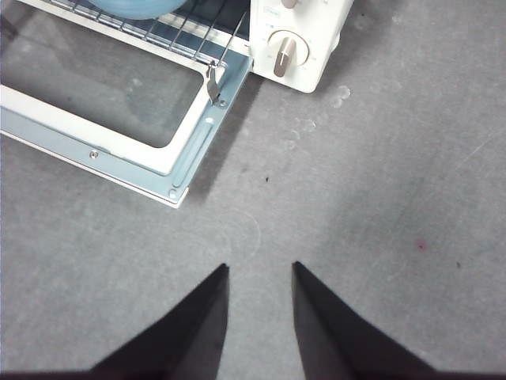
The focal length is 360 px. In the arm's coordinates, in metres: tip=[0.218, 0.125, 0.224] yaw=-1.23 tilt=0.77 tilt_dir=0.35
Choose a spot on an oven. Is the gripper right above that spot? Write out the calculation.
Oven: pixel (127, 99)
Where the gripper would land: (259, 314)
Error right in the picture ≈ -0.139 m
Error up in the picture ≈ 0.206 m
Picture right, in the arm's axes = (cos(yaw), sin(yaw)) = (cos(-1.23), sin(-1.23)) = (0.334, -0.942)
Picture up, in the arm's axes = (-sin(yaw), cos(yaw)) = (0.942, 0.334)
Move = error right × picture right + error up × picture up = -0.139 × (0.334, -0.942) + 0.206 × (0.942, 0.334) = (0.148, 0.200) m
Target = tip + move = (0.218, 0.125) + (0.148, 0.200) = (0.366, 0.325) m
Length of the move = √(0.148² + 0.200²) = 0.249 m
Lined up (within 0.02 m)? 0.249 ≥ 0.02, so no
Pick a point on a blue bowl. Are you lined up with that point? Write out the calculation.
Blue bowl: pixel (134, 12)
Where the gripper would land: (259, 314)
Error right in the picture ≈ -0.105 m
Error up in the picture ≈ 0.225 m
Picture right, in the arm's axes = (cos(yaw), sin(yaw)) = (cos(-1.23), sin(-1.23)) = (0.334, -0.942)
Picture up, in the arm's axes = (-sin(yaw), cos(yaw)) = (0.942, 0.334)
Move = error right × picture right + error up × picture up = -0.105 × (0.334, -0.942) + 0.225 × (0.942, 0.334) = (0.177, 0.174) m
Target = tip + move = (0.218, 0.125) + (0.177, 0.174) = (0.395, 0.299) m
Length of the move = √(0.177² + 0.174²) = 0.248 m
Lined up (within 0.02 m)? 0.248 ≥ 0.02, so no
